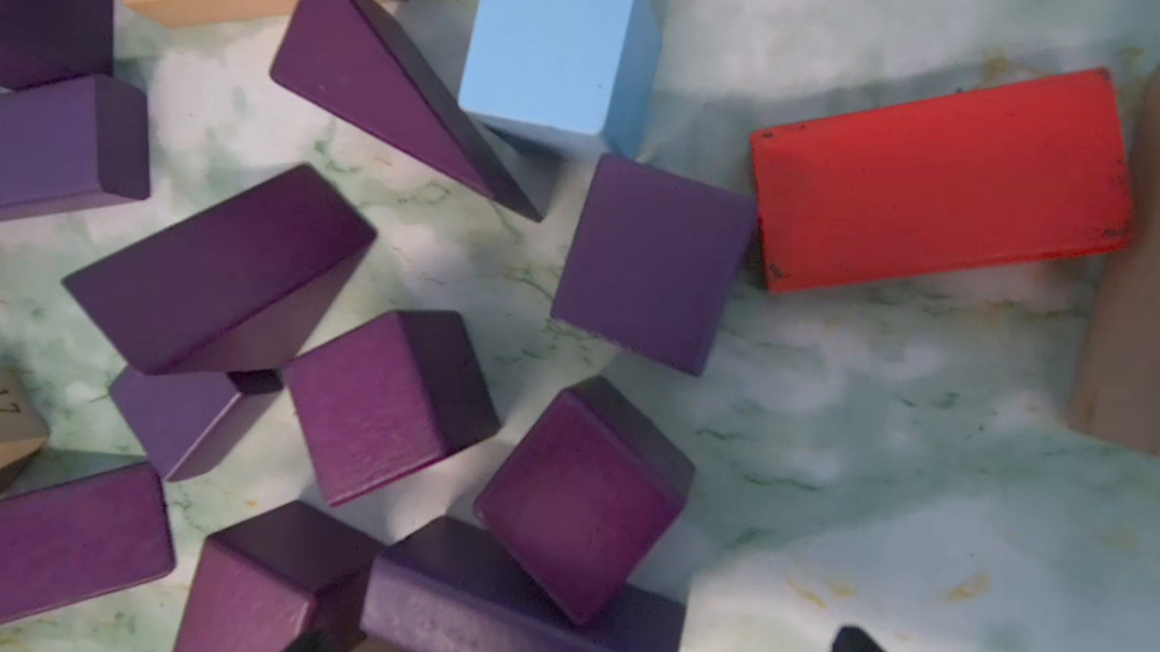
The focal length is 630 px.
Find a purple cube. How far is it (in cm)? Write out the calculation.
Position in the image: (388, 391)
Edge pixels: (304, 435), (476, 360)
Span in pixels = sqrt((476 - 304)^2 + (435 - 360)^2) = 188 px
Physical span: about 3.9 cm
Depth = focal length * physical span / span in pixels = 630 * 3.9 / 188 = 13.1 cm
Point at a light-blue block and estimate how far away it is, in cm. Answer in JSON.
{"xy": [562, 63], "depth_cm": 11.9}
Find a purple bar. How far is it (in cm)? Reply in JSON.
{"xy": [0, 562], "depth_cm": 16.1}
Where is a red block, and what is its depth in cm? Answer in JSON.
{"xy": [974, 180], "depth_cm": 11.5}
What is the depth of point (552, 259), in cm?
14.8
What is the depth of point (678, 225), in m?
0.113
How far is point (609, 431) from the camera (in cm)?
11.6
